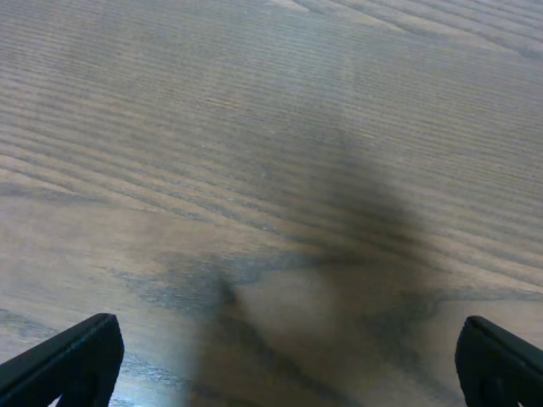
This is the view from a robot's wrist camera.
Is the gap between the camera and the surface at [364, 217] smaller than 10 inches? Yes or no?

Yes

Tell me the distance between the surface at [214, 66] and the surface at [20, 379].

8.5 inches

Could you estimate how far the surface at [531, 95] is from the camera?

9.7 inches

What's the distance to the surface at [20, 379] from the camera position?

2.5 inches

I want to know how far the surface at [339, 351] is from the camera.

6.8 inches

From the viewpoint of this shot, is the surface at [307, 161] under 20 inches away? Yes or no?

Yes

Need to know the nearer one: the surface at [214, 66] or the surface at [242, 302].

The surface at [242, 302]

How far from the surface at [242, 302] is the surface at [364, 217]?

3.2 inches

